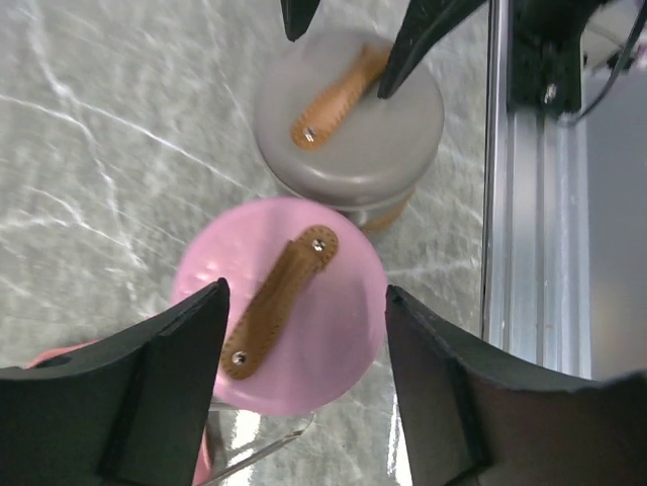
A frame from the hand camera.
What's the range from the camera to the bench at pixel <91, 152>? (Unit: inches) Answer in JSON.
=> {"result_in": 15.1}
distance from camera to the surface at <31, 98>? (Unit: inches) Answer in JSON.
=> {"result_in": 15.7}
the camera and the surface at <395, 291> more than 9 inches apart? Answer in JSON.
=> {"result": false}
